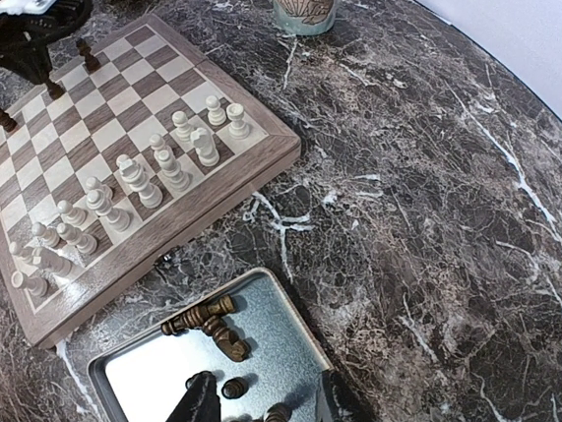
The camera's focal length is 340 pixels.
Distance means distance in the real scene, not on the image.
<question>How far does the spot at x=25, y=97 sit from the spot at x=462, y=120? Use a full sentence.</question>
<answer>The segment joining the spot at x=462, y=120 and the spot at x=25, y=97 has a length of 506mm.</answer>
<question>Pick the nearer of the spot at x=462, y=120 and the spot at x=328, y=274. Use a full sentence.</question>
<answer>Between the spot at x=462, y=120 and the spot at x=328, y=274, the one that comes first in depth is the spot at x=328, y=274.</answer>
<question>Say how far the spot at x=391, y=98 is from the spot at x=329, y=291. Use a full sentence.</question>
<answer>The spot at x=391, y=98 and the spot at x=329, y=291 sit about 209mm from each other.</answer>
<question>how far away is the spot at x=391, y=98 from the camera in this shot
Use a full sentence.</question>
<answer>The camera sees the spot at x=391, y=98 at a depth of 328mm.</answer>
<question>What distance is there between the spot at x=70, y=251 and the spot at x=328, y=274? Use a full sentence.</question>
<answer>The vector from the spot at x=70, y=251 to the spot at x=328, y=274 has a length of 211mm.</answer>
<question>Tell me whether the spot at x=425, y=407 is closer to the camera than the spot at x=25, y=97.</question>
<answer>yes</answer>
